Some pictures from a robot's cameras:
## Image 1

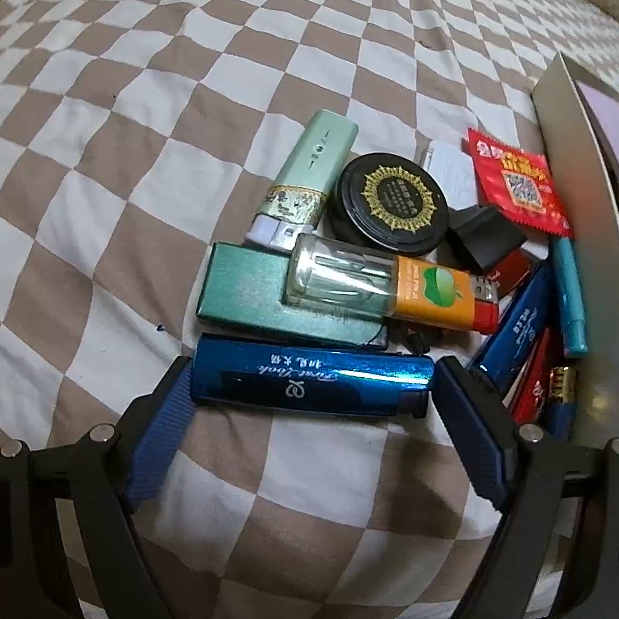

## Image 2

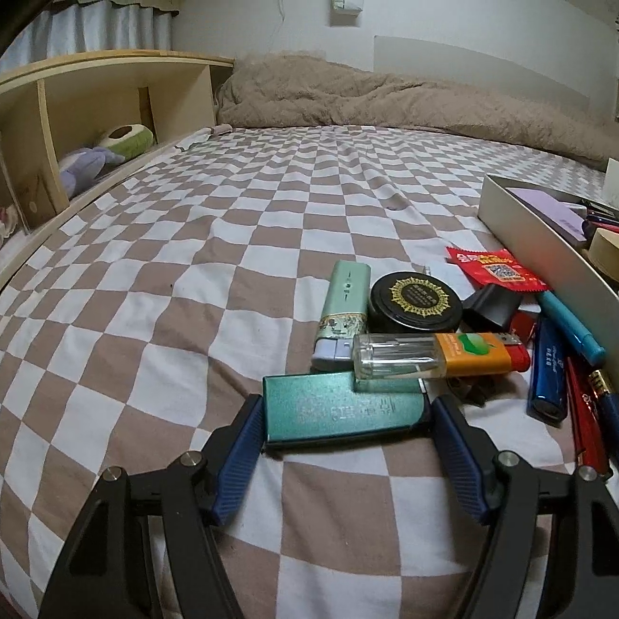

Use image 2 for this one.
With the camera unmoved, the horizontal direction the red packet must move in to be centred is left.
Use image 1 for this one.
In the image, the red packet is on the right.
